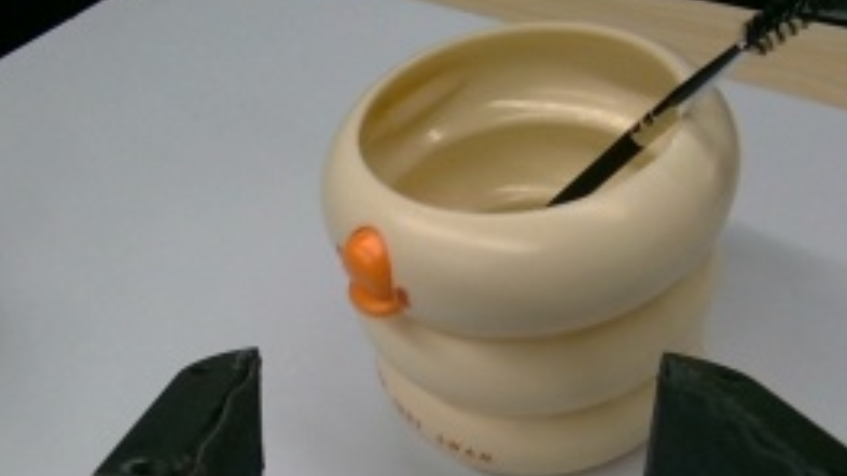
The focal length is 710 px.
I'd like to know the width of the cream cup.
0.089 m
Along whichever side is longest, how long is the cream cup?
0.127 m
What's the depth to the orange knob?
0.161 m
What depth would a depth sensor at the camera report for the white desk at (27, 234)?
0.362 m
